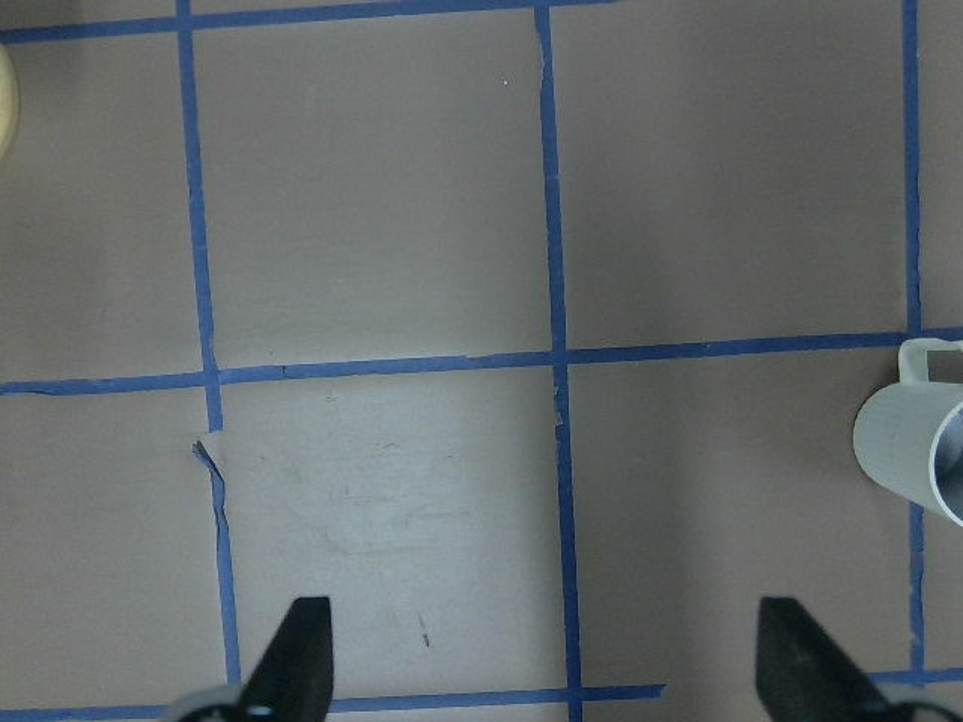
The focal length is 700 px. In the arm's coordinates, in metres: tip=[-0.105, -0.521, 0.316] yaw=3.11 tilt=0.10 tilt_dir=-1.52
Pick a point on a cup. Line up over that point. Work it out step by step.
Cup: at (908, 432)
Spot straight below the gripper: (511, 439)
Gap right in the picture ≈ 0.231 m
Gap up in the picture ≈ 0.008 m
Picture right, in the arm's axes = (cos(yaw), sin(yaw)) = (cos(3.11), sin(3.11)) = (-1.000, 0.032)
Picture up, in the arm's axes = (-sin(yaw), cos(yaw)) = (-0.032, -1.000)
Move = gap right · picture right + gap up · picture up = 0.231 · (-1.000, 0.032) + 0.008 · (-0.032, -1.000) = (-0.231, -0.001) m
Goal = tip + move = (-0.105, -0.521) + (-0.231, -0.001) = (-0.336, -0.522) m
Length of the move = √((-0.231)² + (-0.001)²) = 0.231 m
Lined up already (within 0.02 m)? 0.231 ≥ 0.02, so no
